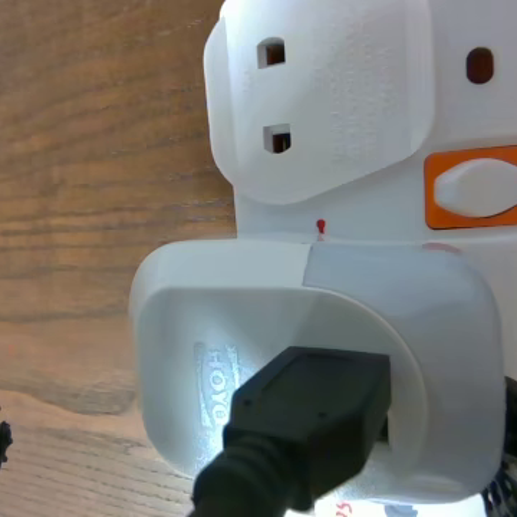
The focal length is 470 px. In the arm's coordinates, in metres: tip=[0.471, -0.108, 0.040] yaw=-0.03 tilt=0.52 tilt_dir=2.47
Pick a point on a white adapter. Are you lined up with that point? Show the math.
White adapter: pixel (379, 95)
Spot straight below the gripper: (210, 427)
Offset right in the image ≈ 0.028 m
Offset up in the image ≈ 0.066 m
Image right, in the arm's axes = (cos(yaw), sin(yaw)) = (cos(-0.03), sin(-0.03)) = (1.000, -0.030)
Image up, in the arm's axes = (-sin(yaw), cos(yaw)) = (0.030, 1.000)
Move = offset right * image right + offset up * image up = 0.028 * (1.000, -0.030) + 0.066 * (0.030, 1.000) = (0.030, 0.065) m
New position = tip + move = (0.471, -0.108) + (0.030, 0.065) = (0.501, -0.043) m
Length of the move = sqrt(0.030^2 + 0.065^2) = 0.072 m
Lined up (within 0.02 m)? 0.072 >= 0.02, so no
